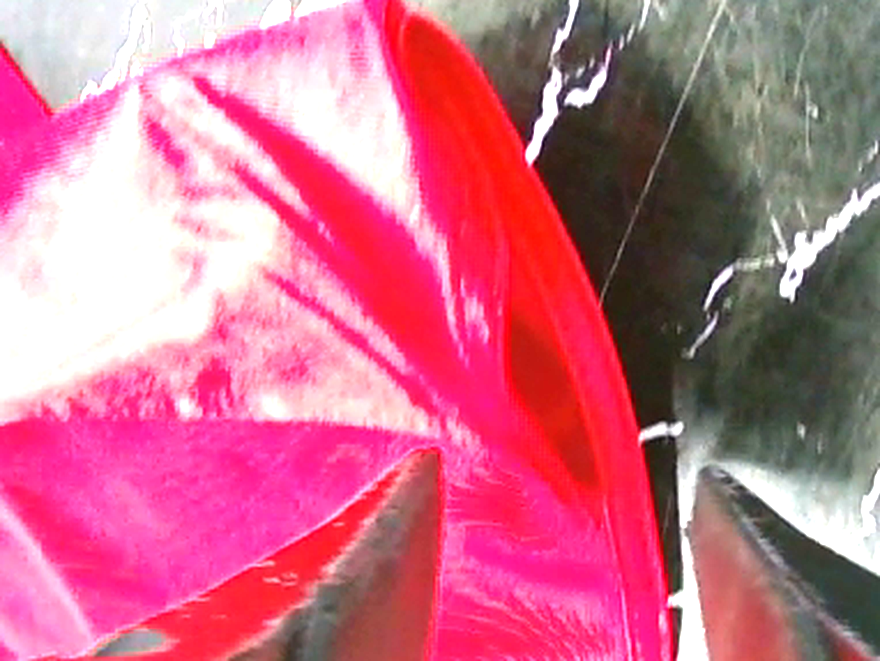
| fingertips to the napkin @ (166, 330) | 7.7 cm |
